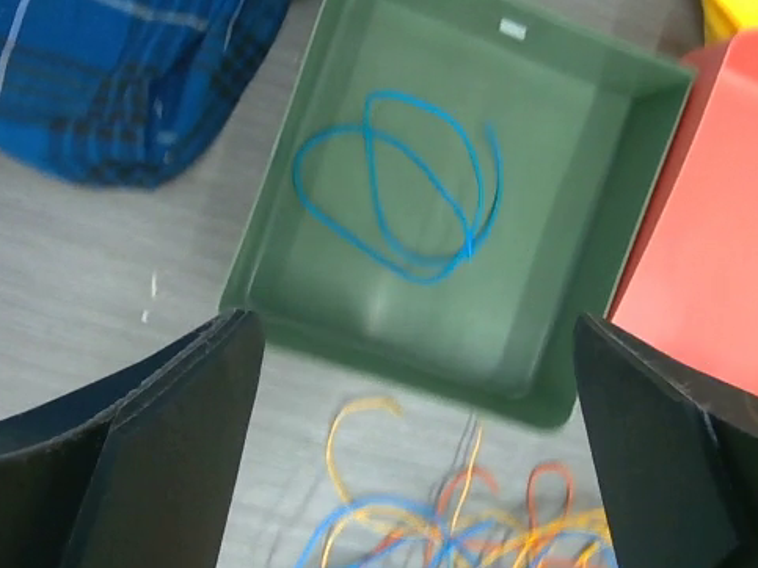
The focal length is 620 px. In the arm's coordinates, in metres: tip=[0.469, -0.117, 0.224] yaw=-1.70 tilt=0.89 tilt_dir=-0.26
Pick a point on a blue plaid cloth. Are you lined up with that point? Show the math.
Blue plaid cloth: at (105, 8)
Where the gripper would land if lowered straight down: (362, 288)
Offset right in the picture ≈ -0.127 m
Offset up in the picture ≈ 0.140 m
Picture right, in the arm's axes = (cos(yaw), sin(yaw)) = (cos(-1.70), sin(-1.70)) = (-0.129, -0.992)
Picture up, in the arm's axes = (-sin(yaw), cos(yaw)) = (0.992, -0.129)
Move = offset right × picture right + offset up × picture up = -0.127 × (-0.129, -0.992) + 0.140 × (0.992, -0.129) = (0.155, 0.108) m
New position = tip + move = (0.469, -0.117) + (0.155, 0.108) = (0.624, -0.009) m
Distance to move = √(0.155² + 0.108²) = 0.189 m
Lined up (within 0.02 m)? 0.189 ≥ 0.02, so no
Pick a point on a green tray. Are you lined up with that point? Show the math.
Green tray: at (583, 109)
Where the gripper would land if lowered straight down: (362, 288)
Offset right in the picture ≈ 0.129 m
Offset up in the picture ≈ 0.104 m
Picture right, in the arm's axes = (cos(yaw), sin(yaw)) = (cos(-1.70), sin(-1.70)) = (-0.129, -0.992)
Picture up, in the arm's axes = (-sin(yaw), cos(yaw)) = (0.992, -0.129)
Move = offset right × picture right + offset up × picture up = 0.129 × (-0.129, -0.992) + 0.104 × (0.992, -0.129) = (0.087, -0.141) m
New position = tip + move = (0.469, -0.117) + (0.087, -0.141) = (0.556, -0.258) m
Distance to move = √(0.087² + (-0.141)²) = 0.166 m
Lined up (within 0.02 m)? 0.166 ≥ 0.02, so no
